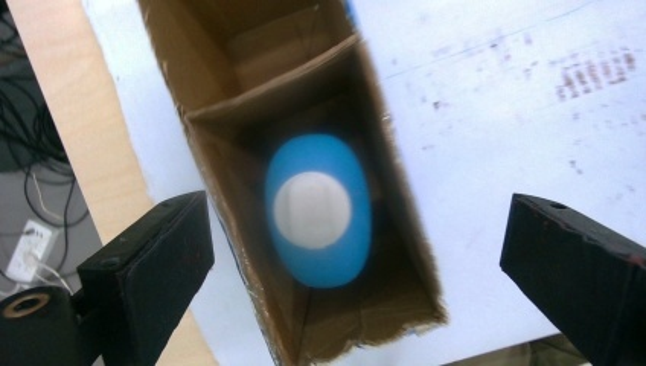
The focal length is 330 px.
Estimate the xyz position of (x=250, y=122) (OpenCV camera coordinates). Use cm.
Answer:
(-5.3, -4.5, 24.6)

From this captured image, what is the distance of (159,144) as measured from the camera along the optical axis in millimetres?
347

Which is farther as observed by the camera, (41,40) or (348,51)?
(41,40)

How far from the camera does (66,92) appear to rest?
1.177 ft

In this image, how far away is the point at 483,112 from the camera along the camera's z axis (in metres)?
0.315

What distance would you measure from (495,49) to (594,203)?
17.9 cm

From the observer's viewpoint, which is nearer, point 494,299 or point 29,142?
point 494,299

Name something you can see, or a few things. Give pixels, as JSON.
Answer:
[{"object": "bottle", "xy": [317, 211]}]

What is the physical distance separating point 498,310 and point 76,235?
123.5 centimetres

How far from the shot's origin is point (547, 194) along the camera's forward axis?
0.322m

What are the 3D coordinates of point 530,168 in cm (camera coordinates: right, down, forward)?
(20.4, -1.4, 31.9)

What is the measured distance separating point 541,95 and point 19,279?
151.2 centimetres

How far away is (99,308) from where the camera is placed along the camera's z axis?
0.197ft

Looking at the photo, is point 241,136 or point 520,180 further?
point 520,180

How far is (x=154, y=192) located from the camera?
1.165 feet

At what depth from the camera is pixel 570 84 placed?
0.309 metres

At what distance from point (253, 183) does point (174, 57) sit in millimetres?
96

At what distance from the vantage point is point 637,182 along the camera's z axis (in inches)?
12.41
